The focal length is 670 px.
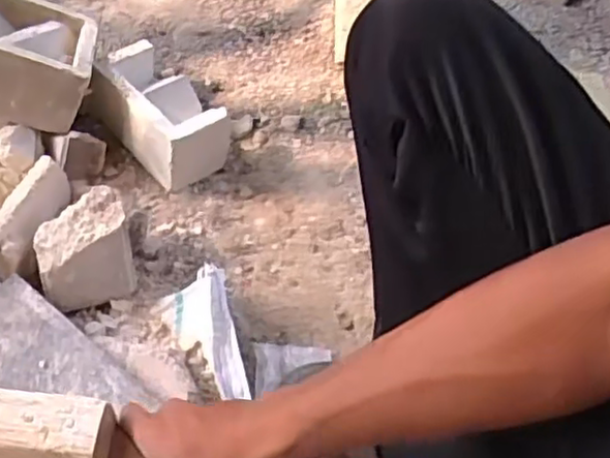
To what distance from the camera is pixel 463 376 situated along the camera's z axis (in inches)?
16.98

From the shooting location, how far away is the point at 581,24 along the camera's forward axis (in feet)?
3.795

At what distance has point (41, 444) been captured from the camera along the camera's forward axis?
49.8cm

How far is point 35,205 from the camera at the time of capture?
0.764 meters

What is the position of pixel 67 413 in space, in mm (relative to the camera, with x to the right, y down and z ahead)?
(-181, 138, 513)

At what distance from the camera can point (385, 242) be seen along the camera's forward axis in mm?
575

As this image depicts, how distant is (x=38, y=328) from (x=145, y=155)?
310 mm

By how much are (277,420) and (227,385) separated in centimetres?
24.7

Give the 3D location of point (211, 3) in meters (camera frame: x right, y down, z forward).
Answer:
(-0.170, -0.412, 1.186)

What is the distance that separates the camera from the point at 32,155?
848 millimetres

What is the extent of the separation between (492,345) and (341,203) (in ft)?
1.668

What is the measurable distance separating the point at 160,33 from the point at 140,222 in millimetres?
413

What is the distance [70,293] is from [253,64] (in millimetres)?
504

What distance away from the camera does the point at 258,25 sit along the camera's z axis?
1.154 meters

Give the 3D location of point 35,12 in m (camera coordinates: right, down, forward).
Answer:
(-0.391, -0.312, 0.896)

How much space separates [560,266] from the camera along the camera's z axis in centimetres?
41.4

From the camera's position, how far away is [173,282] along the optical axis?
81.6 centimetres
